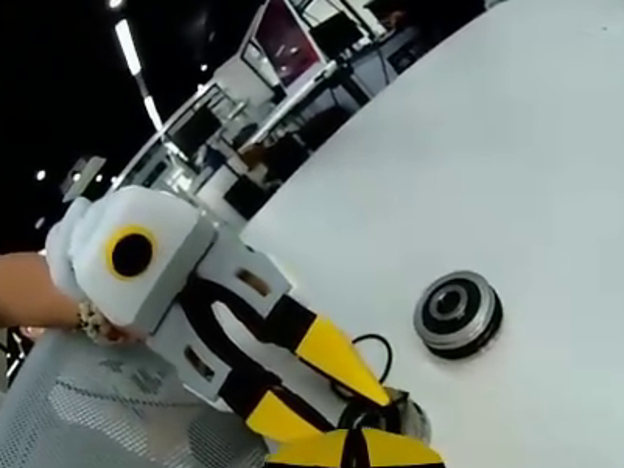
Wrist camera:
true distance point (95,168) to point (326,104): 13.2 feet
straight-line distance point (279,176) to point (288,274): 12.3 feet
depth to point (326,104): 8.2 feet
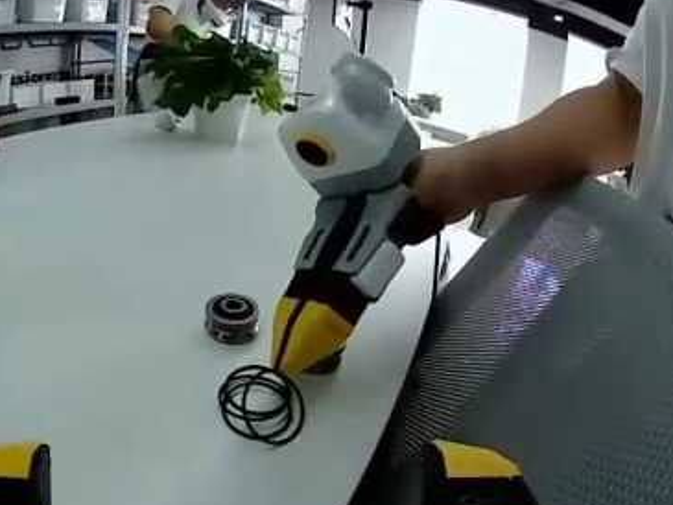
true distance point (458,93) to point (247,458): 19.3 feet
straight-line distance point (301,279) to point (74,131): 3.4 feet
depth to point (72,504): 0.4 feet
